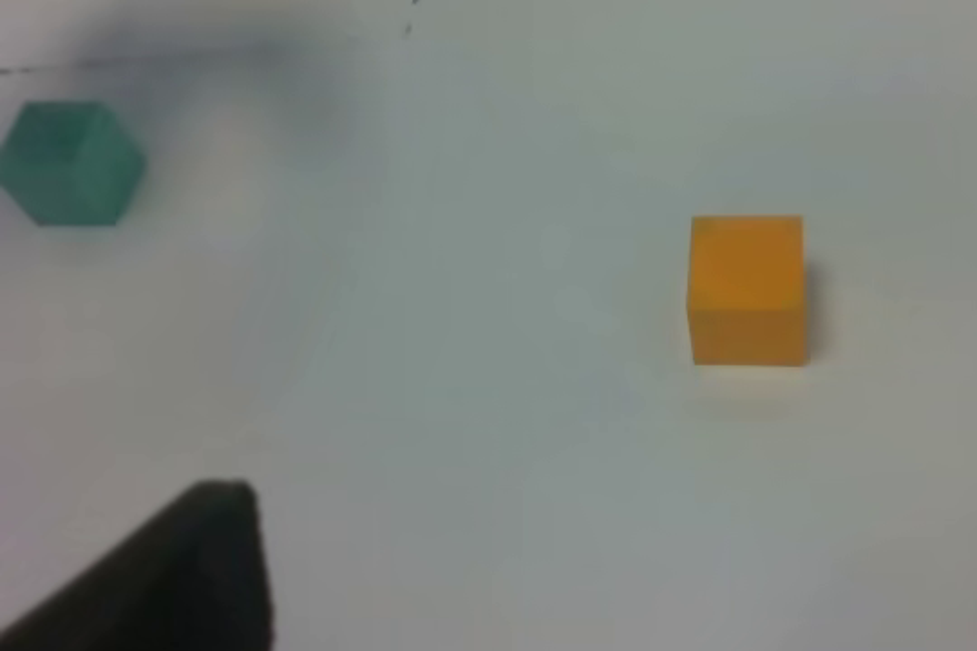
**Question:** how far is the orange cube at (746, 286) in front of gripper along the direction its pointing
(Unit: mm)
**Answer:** Approximately 242 millimeters

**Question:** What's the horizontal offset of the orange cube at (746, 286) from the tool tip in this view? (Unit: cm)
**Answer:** Right by 6.1 centimeters

